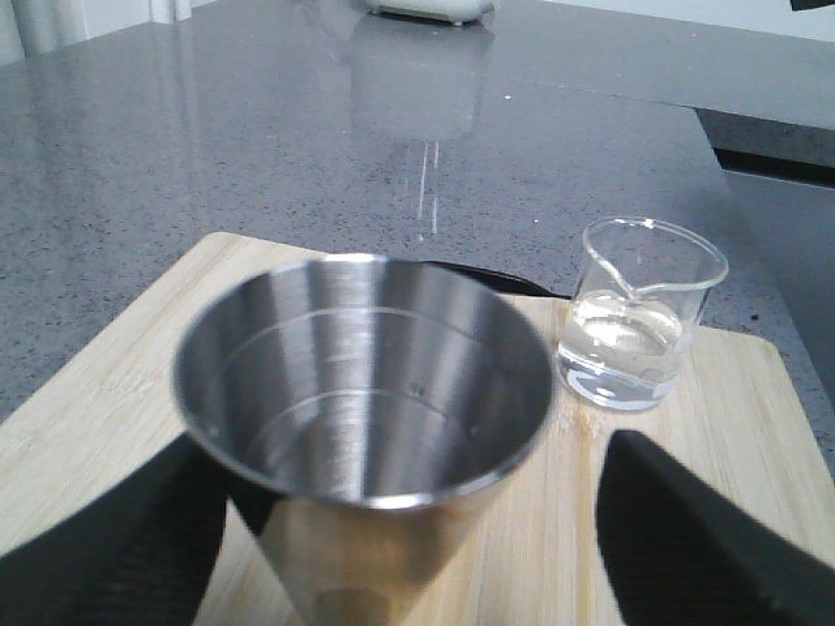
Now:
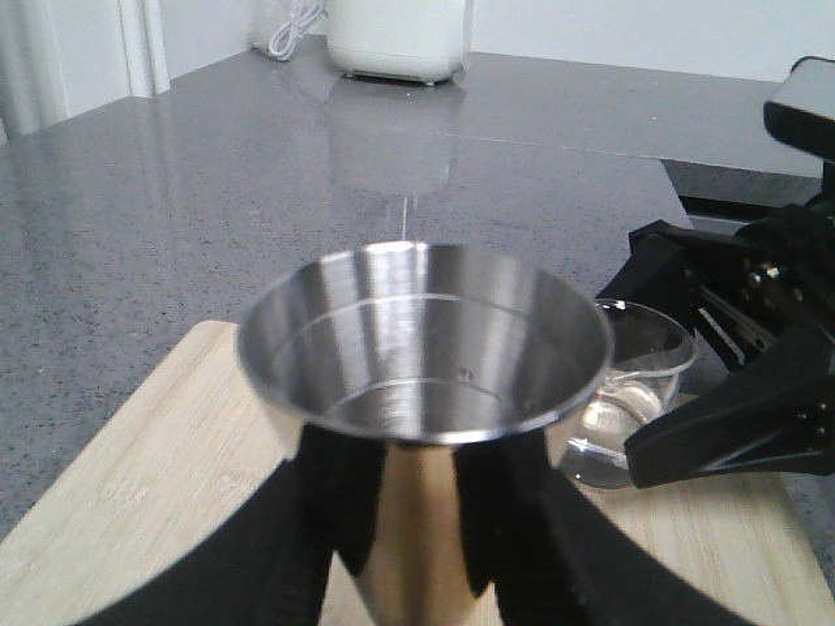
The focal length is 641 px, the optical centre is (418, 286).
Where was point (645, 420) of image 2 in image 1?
[665, 343]
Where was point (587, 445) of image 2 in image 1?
[605, 368]
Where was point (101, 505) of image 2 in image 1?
[103, 395]
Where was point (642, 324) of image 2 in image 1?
[669, 245]
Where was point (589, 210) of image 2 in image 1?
[616, 152]
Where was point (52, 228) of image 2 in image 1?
[67, 142]
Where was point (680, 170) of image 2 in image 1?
[714, 120]
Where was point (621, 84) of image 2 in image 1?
[657, 33]
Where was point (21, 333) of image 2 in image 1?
[31, 237]
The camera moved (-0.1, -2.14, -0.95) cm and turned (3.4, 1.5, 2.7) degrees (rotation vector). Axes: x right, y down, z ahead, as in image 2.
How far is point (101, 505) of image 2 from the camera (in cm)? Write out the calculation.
Match in image 1: (103, 395)
Lens distortion: small
With the camera's turn undone = (103, 395) rotated by (-3.4, -1.5, -2.7) degrees = (84, 452)
Shift in y = 452 − 505 = -53 px
Pixels from centre = 452 − 286 = 166 px
Depth = (focal length × move down − pixels from centre × move ahead) / shift = (641 × (-2.14) − 166 × (-0.95)) / (-53) = (-1371.74 − (-157.7)) / (-53) = -1214.04 / (-53) = 22.9 cm
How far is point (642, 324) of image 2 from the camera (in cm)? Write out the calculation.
Match in image 1: (669, 245)
Lens distortion: small
With the camera's turn undone = (669, 245) rotated by (-3.4, -1.5, -2.7) degrees = (648, 272)
Shift in y = 272 − 324 = -52 px
Pixels from centre = 272 − 286 = -14 px
Depth = (focal length × move down − pixels from centre × move ahead) / shift = (641 × (-2.14) − (-14) × (-0.95)) / (-52) = (-1371.74 − 13.3) / (-52) = -1385.04 / (-52) = 26.6 cm
